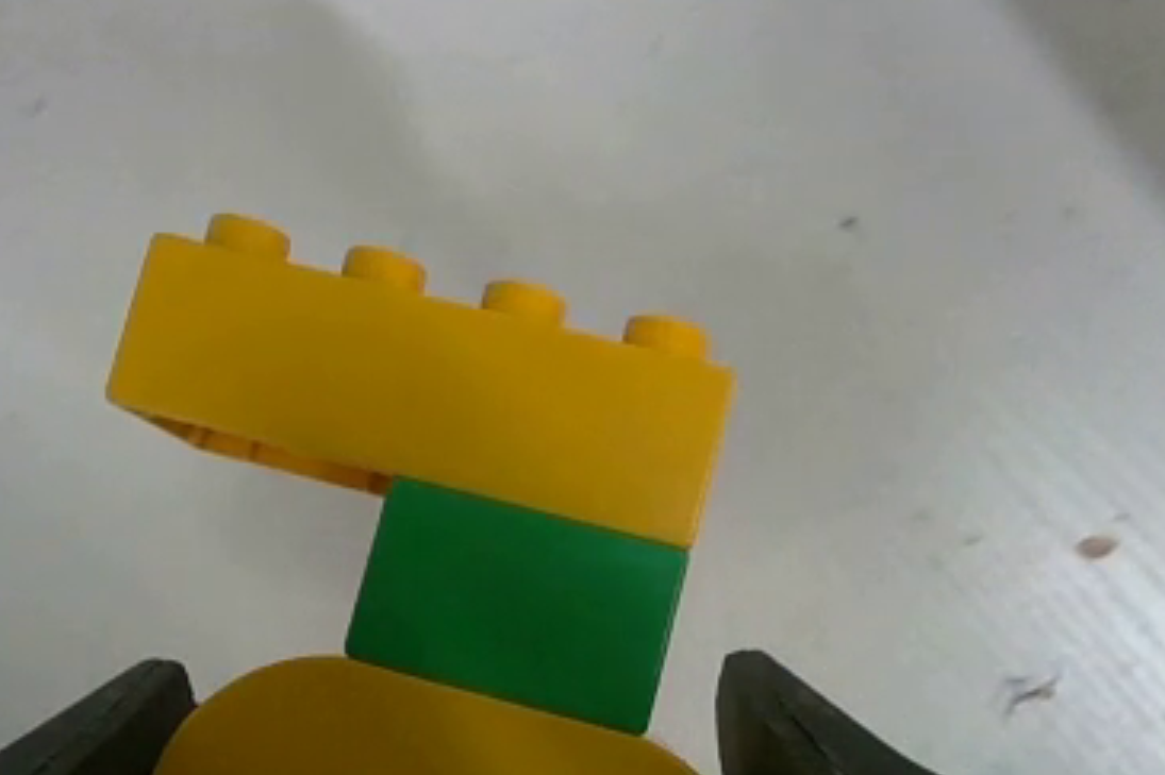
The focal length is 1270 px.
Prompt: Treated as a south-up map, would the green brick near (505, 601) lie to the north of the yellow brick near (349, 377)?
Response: yes

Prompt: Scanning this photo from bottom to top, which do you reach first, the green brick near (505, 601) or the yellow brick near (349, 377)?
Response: the green brick

